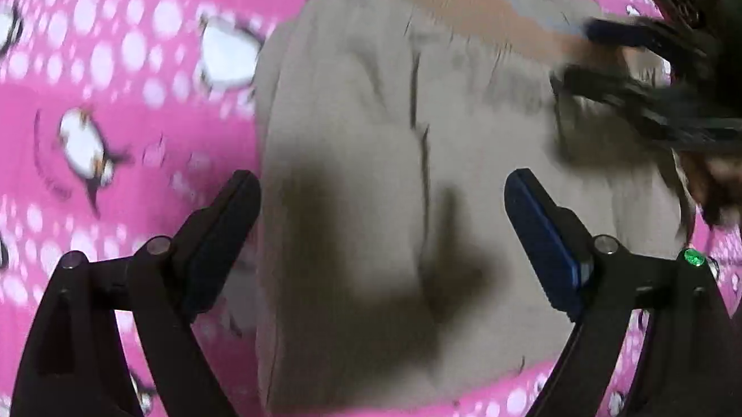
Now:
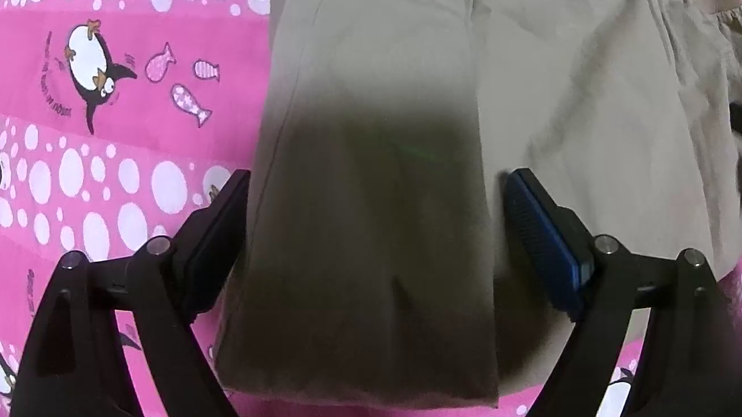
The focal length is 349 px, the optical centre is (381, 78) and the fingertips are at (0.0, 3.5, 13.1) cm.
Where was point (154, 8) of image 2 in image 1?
[147, 104]
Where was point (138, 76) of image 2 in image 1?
[136, 163]
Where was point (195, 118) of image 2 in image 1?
[195, 203]
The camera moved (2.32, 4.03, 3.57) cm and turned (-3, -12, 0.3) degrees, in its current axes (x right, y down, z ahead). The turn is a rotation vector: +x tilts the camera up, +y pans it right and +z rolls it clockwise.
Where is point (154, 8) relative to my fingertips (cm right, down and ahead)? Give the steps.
In image 1: (147, 104)
Lens distortion: noticeable, but triangulation still works here
Corrected for the turn = (147, 104) rotated by (3, 12, -0.3) degrees = (242, 85)
Parallax in x = 242 - 154 = 88 px
Pixels from centre = 242 - 381 = -139 px
Depth = (focal length * move right - pixels from centre * move ahead) / parallax = (349 * 2.32 - (-139) * 3.57) / 88 = (809.68 - (-496.23)) / 88 = 1305.91 / 88 = 14.8 cm
Right of the camera: about -11.5 cm
Down from the camera: about -3.6 cm
Offset = (right, down, depth) - fingertips = (-11.5, -3.6, 14.8) - (0.0, 3.5, 13.1) = (-11.5, -7.1, 1.7) cm
If I closed now, would that point be between the fingertips? no
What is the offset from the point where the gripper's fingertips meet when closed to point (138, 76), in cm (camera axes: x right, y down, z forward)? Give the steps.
In image 1: (136, 163)
Lens distortion: noticeable, but triangulation still works here
Corrected for the turn = (136, 163) rotated by (3, 12, -0.3) degrees = (235, 137)
Parallax in x = 235 - 138 = 97 px
Pixels from centre = 235 - 381 = -146 px
Depth = (focal length * move right - pixels from centre * move ahead) / parallax = (349 * 2.32 - (-146) * 3.57) / 97 = (809.68 - (-521.22)) / 97 = 1330.9 / 97 = 13.7 cm
Right of the camera: about -11.6 cm
Down from the camera: about -0.1 cm
Offset = (right, down, depth) - fingertips = (-11.6, -0.1, 13.7) - (0.0, 3.5, 13.1) = (-11.6, -3.6, 0.6) cm
If I closed now, would that point be between the fingertips? no
